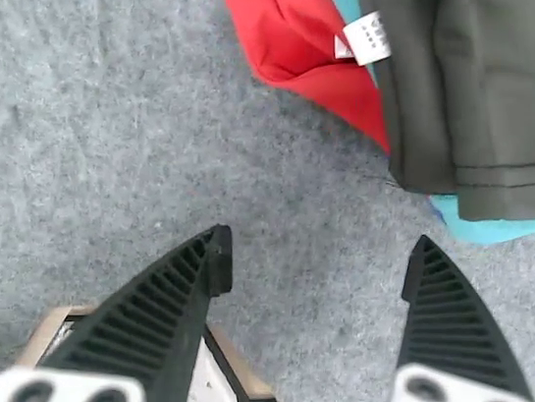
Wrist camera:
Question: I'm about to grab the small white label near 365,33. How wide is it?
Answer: roughly 1.2 cm

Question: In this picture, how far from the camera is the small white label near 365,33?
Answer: roughly 14.6 cm

